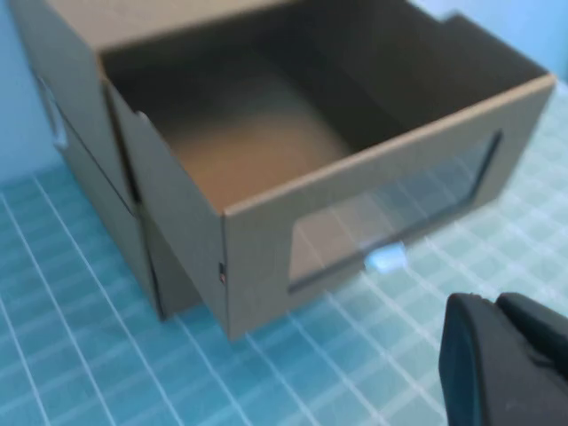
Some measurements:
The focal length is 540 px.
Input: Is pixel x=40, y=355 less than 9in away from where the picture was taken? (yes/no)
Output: no
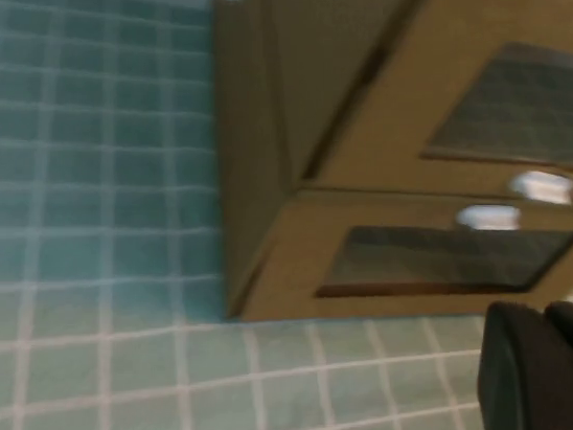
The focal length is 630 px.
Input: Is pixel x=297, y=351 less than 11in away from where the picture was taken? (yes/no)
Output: no
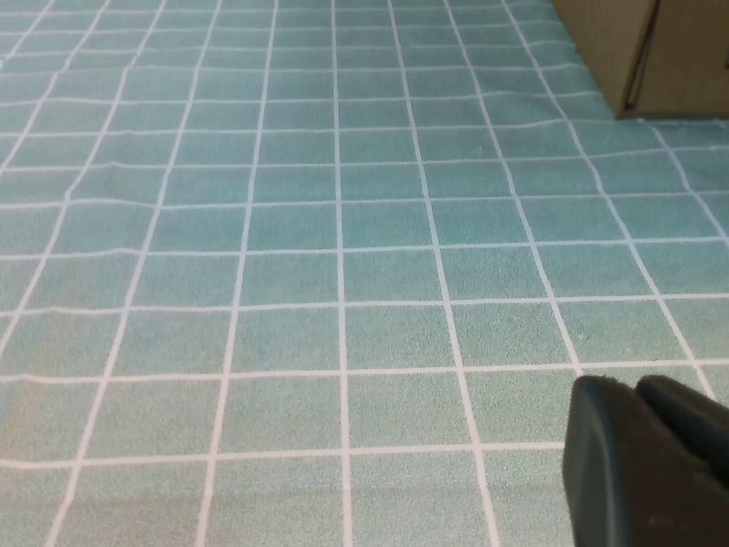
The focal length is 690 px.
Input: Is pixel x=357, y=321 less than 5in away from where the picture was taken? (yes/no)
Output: no
